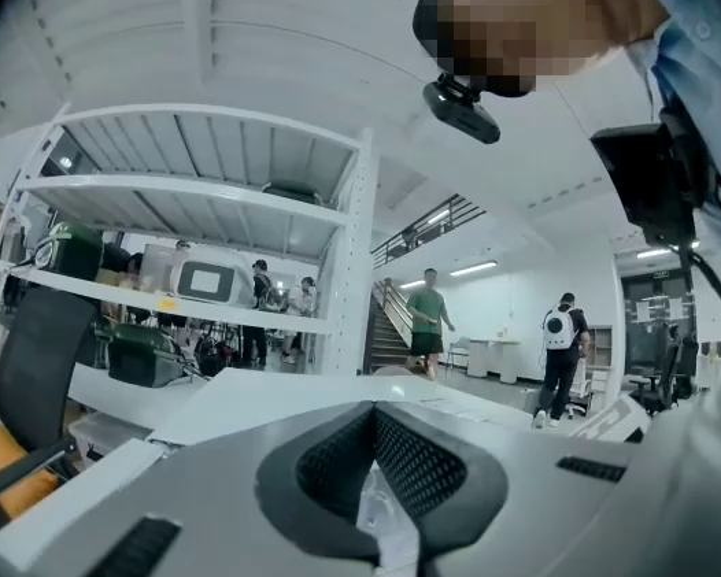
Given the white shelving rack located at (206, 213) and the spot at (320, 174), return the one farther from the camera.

the spot at (320, 174)

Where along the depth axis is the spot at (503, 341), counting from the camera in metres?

3.106 meters

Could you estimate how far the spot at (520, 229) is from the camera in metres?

2.424 meters

